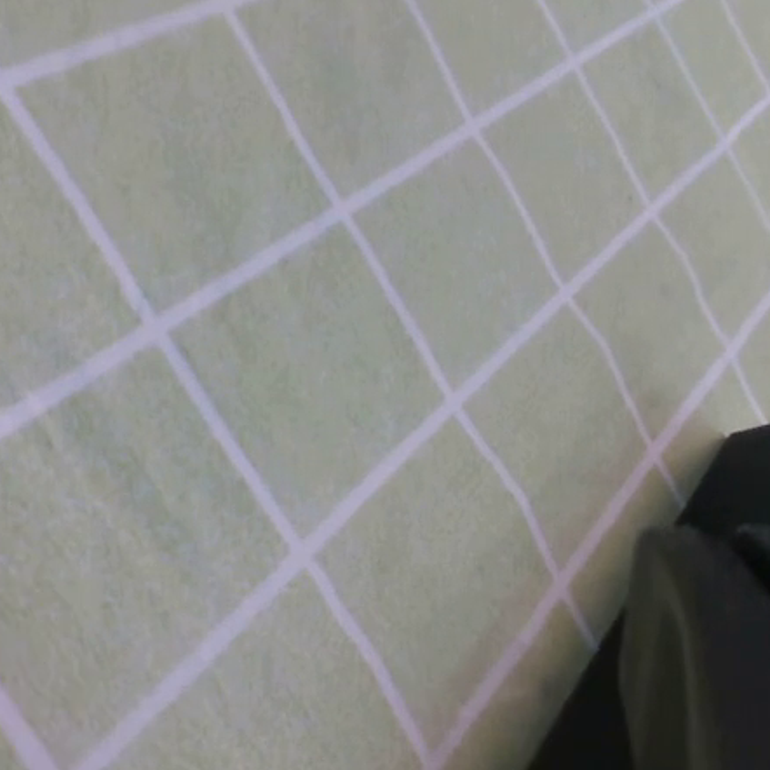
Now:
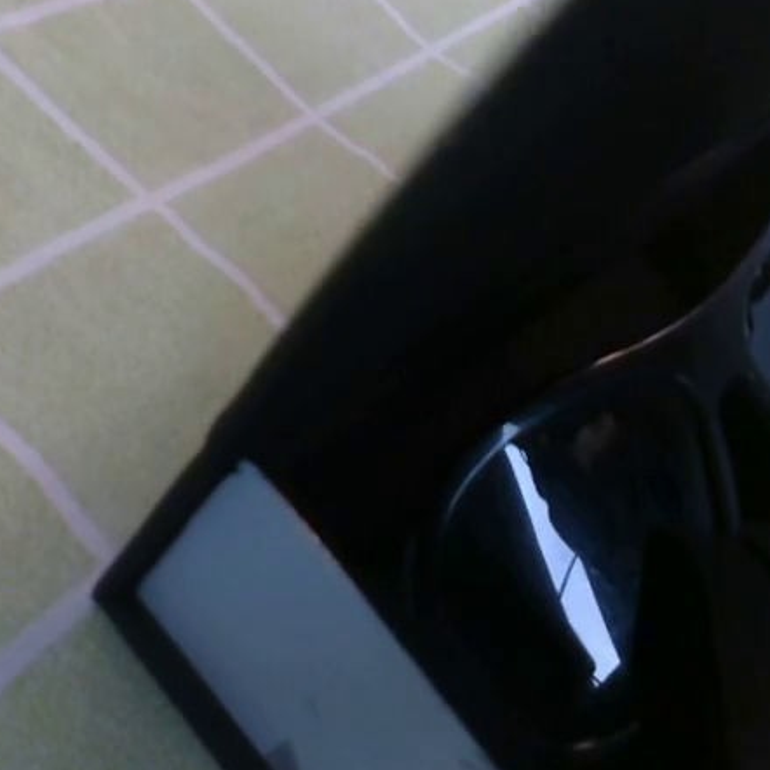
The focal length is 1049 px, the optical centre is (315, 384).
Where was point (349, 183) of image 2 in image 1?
[475, 496]
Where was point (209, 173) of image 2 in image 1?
[356, 501]
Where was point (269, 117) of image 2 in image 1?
[415, 413]
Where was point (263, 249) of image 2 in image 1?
[393, 602]
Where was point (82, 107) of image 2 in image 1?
[251, 424]
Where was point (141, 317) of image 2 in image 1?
[280, 716]
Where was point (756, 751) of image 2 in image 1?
on the gripper
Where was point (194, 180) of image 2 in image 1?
[342, 514]
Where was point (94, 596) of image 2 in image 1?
out of view
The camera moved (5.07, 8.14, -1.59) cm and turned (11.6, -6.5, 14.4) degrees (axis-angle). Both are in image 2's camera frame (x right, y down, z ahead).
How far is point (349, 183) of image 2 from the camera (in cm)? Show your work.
Match in image 1: (475, 496)
Lens distortion: small
With the camera's turn undone = (475, 496) rotated by (-11.6, 6.5, -14.4) degrees = (660, 660)
Disparity in y = 660 - 183 = 477 px
Pixels from centre = 660 - 384 = 276 px
Depth = (focal length * move down - pixels from centre * move ahead) / disparity = (1049 * 8.14 - 276 * (-1.59)) / 477 = (8538.86 - (-438.84)) / 477 = 8977.7 / 477 = 18.8 cm
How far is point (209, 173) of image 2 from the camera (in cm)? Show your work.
Match in image 1: (356, 501)
Lens distortion: small
With the camera's turn undone = (356, 501) rotated by (-11.6, 6.5, -14.4) degrees = (537, 695)
Disparity in y = 695 - 173 = 522 px
Pixels from centre = 695 - 384 = 311 px
Depth = (focal length * move down - pixels from centre * move ahead) / disparity = (1049 * 8.14 - 311 * (-1.59)) / 522 = (8538.86 - (-494.49)) / 522 = 9033.35 / 522 = 17.3 cm
